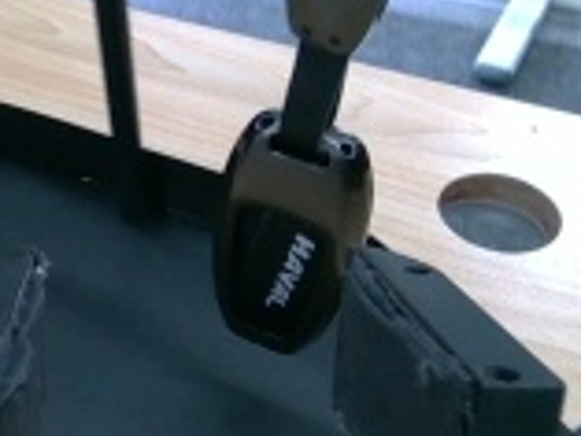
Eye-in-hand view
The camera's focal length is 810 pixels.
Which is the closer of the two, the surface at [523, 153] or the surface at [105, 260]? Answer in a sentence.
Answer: The surface at [523, 153] and the surface at [105, 260] differ in depth, and the closer of them is the surface at [105, 260].
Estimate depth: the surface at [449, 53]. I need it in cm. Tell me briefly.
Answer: The scene depth at the surface at [449, 53] is 177.3 centimetres.
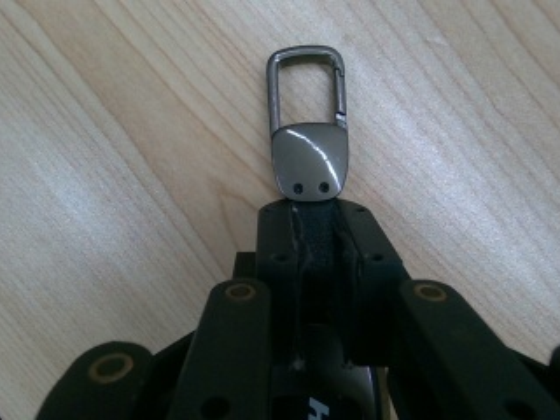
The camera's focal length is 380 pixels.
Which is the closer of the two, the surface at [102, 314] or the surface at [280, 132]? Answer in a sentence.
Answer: The surface at [102, 314] and the surface at [280, 132] differ in depth, and the closer of them is the surface at [280, 132].
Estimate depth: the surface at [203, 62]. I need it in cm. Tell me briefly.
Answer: The scene depth at the surface at [203, 62] is 10.9 centimetres.
